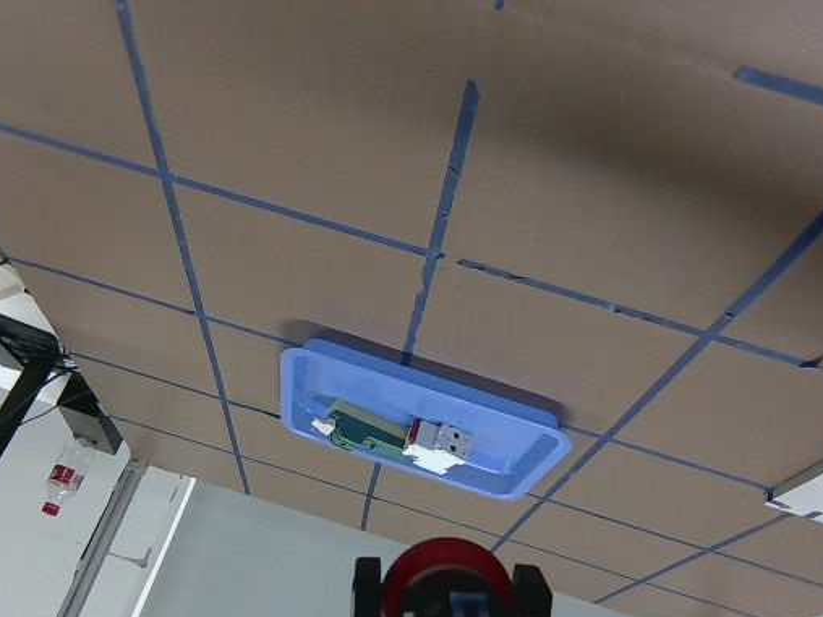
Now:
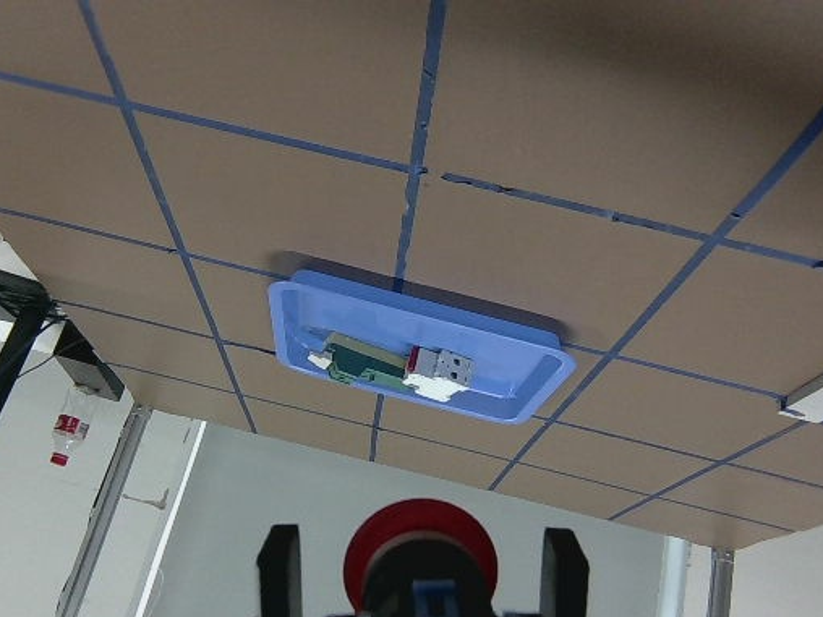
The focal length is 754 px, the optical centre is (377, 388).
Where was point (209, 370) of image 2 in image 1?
[211, 429]
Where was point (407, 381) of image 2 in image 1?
[406, 451]
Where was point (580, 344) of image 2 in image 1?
[577, 425]
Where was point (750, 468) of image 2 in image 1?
[737, 558]
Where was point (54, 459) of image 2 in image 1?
[45, 508]
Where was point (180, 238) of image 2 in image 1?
[200, 302]
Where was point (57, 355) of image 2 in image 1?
[60, 406]
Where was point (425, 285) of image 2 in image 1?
[432, 361]
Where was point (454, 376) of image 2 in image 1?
[453, 449]
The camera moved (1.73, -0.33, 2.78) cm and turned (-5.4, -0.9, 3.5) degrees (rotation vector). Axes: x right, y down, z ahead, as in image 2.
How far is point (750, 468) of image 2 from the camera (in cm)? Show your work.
Same point in image 1: (737, 558)
Lens distortion: small
With the camera's turn undone = (737, 558) rotated by (5.4, 0.9, -3.5) degrees = (754, 463)
Shift in y = 463 - 468 = -5 px, too small to triangulate
Estimated depth ≈ 102.0 cm
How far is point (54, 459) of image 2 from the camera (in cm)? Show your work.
Same point in image 1: (45, 508)
Lens distortion: small
With the camera's turn undone = (45, 508) rotated by (5.4, 0.9, -3.5) degrees = (68, 455)
Shift in x = 68 - 54 = 14 px
Pixels from centre = 68 - 377 = -309 px
Depth = (focal length × move right - pixels from centre × move ahead) / shift = (754 × 1.73 - (-309) × 2.78) / 14 = (1304.42 - (-859.02)) / 14 = 2163.44 / 14 = 154.5 cm
